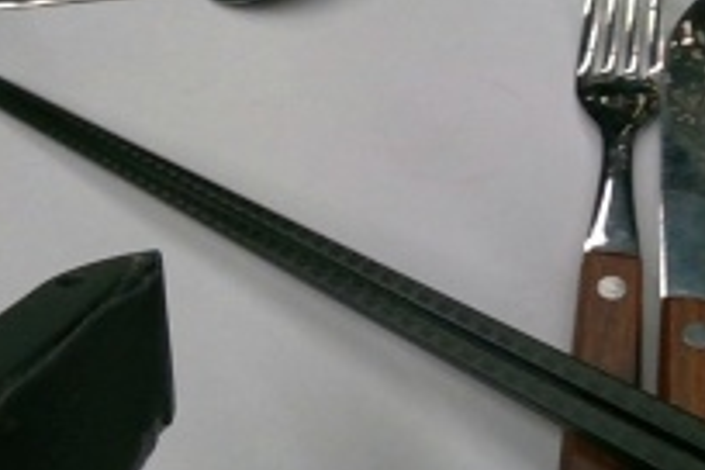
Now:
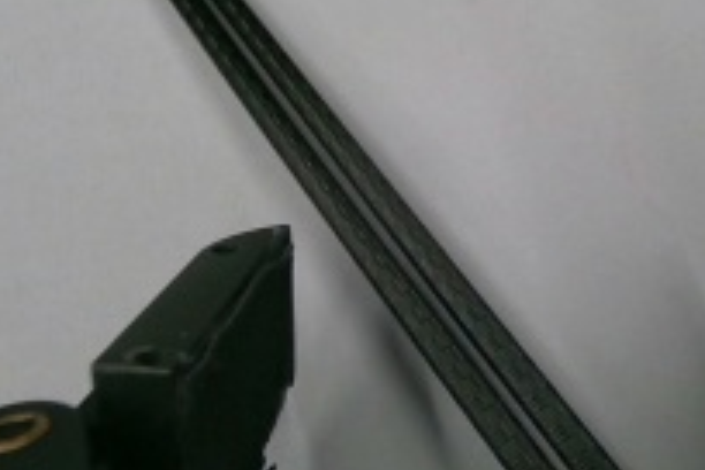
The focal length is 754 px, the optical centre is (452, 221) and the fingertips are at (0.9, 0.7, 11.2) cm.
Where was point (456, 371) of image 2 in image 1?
[365, 295]
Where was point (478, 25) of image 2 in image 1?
[287, 118]
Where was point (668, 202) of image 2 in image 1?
[428, 168]
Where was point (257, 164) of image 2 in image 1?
[168, 232]
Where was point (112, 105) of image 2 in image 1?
[58, 230]
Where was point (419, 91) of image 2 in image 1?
[262, 161]
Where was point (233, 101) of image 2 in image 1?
[143, 199]
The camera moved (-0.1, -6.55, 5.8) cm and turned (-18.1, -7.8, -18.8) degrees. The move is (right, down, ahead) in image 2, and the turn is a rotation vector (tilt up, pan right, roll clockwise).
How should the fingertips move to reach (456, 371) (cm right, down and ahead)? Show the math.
In image 1: (365, 295)
Lens distortion: small
With the camera's turn undone = (365, 295) rotated by (18.1, 7.8, 18.8) degrees = (486, 42)
Parallax in y = 42 − 371 = -329 px
Pixels from centre = 42 − 221 = -179 px
Depth = (focal length × move down − pixels from centre × move ahead) ÷ parallax = (754 × (-6.55) − (-179) × 5.8) ÷ (-329) = (-4938.7 − (-1038.2)) ÷ (-329) = -3900.5 ÷ (-329) = 11.9 cm
Right of the camera = (x − centre x) × depth ÷ focal length = (456 − 452) × 11.9 ÷ 754 = 0.1 cm
Down from the camera = (y − centre y) × depth ÷ focal length = (371 − 221) × 11.9 ÷ 754 = 2.4 cm
Offset = (right, down, depth) − fingertips = (0.1, 2.4, 11.9) − (0.9, 0.7, 11.2) = (-0.8, 1.7, 0.7) cm
Between the fingers? no
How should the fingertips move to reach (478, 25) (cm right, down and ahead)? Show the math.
In image 1: (287, 118)
Lens distortion: small
With the camera's turn undone = (287, 118) rotated by (18.1, 7.8, 18.8) degrees = (466, -173)
Parallax in y = -173 − 25 = -198 px
Pixels from centre = -173 − 221 = -394 px
Depth = (focal length × move down − pixels from centre × move ahead) ÷ parallax = (754 × (-6.55) − (-394) × 5.8) ÷ (-198) = (-4938.7 − (-2285.2)) ÷ (-198) = -2653.5 ÷ (-198) = 13.4 cm
Right of the camera = (x − centre x) × depth ÷ focal length = (478 − 452) × 13.4 ÷ 754 = 0.5 cm
Down from the camera = (y − centre y) × depth ÷ focal length = (25 − 221) × 13.4 ÷ 754 = -3.5 cm
Offset = (right, down, depth) − fingertips = (0.5, -3.5, 13.4) − (0.9, 0.7, 11.2) = (-0.4, -4.2, 2.2) cm
Between the fingers? no
